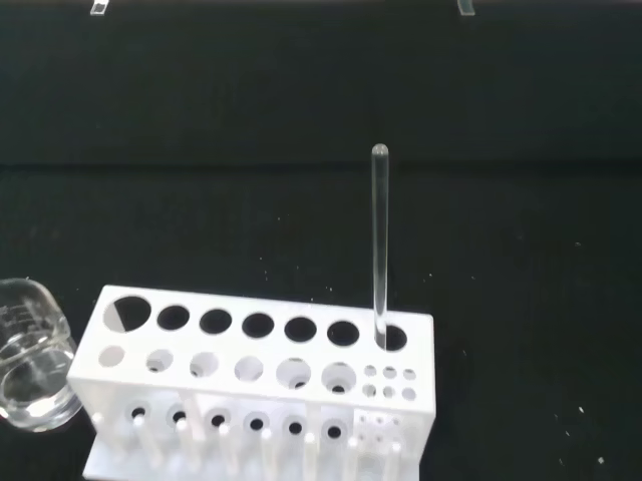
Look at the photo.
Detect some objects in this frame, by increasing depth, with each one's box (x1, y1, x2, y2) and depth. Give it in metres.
- glass stirring rod: [371, 144, 389, 350]; 0.284 m
- white test tube rack: [68, 286, 435, 481]; 0.376 m
- clear glass beaker: [0, 279, 81, 432]; 0.398 m

